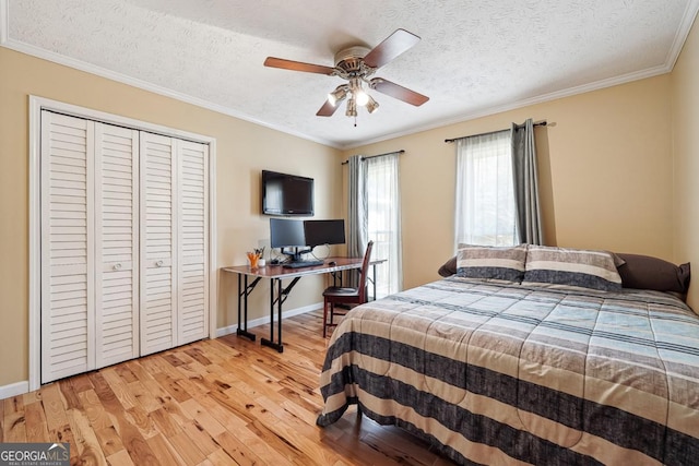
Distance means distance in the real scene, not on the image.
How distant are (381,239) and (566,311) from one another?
2.73 m

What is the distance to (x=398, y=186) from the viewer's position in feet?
13.4

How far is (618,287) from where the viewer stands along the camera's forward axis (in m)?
2.16

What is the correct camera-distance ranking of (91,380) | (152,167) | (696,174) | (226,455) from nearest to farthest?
(226,455)
(696,174)
(91,380)
(152,167)

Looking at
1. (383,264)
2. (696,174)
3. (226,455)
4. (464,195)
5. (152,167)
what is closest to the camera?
(226,455)

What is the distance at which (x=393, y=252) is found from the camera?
13.6ft

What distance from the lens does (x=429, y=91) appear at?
289 cm

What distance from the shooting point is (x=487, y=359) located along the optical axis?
129cm

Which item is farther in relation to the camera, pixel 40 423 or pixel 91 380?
pixel 91 380

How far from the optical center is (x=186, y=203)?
3.03m

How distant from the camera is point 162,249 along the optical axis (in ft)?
9.41

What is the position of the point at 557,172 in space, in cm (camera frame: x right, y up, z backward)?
(206, 60, -292)

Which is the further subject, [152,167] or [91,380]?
[152,167]

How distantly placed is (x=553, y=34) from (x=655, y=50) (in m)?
0.92

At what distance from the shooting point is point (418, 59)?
233 centimetres

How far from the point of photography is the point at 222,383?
7.52 feet

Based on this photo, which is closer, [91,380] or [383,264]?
[91,380]

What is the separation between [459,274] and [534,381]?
1667mm

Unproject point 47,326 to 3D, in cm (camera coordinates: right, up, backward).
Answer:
(-231, -72, -225)

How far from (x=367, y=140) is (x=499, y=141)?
188cm

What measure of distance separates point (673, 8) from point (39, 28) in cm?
403

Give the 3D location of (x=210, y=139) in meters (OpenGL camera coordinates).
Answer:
(-1.50, 1.01, -3.17)

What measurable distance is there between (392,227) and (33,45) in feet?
12.3
